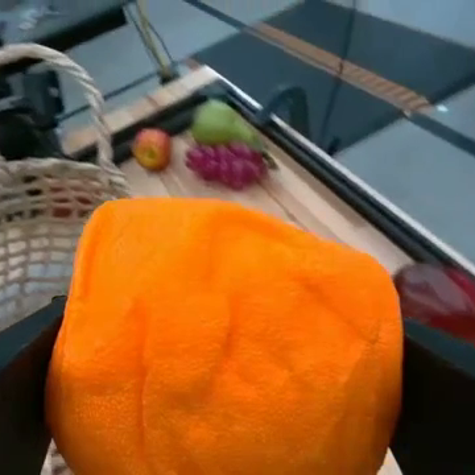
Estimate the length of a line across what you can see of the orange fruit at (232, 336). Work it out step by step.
Actual size: about 6.3 cm
Opposite edges: (58, 336), (401, 336)
Size in pixels = 401 - 58 = 343 px
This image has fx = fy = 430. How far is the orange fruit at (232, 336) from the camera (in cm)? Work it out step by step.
Distance = focal length * actual size / size in pixels = 430 * 6.3 / 343 = 7.9 cm
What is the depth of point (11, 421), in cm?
7.2
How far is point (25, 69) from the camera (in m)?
0.480
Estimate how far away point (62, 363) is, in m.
0.078
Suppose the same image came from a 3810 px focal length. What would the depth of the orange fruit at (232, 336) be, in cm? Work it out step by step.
Distance = focal length * actual size / size in pixels = 3810 * 6.3 / 343 = 70.0 cm
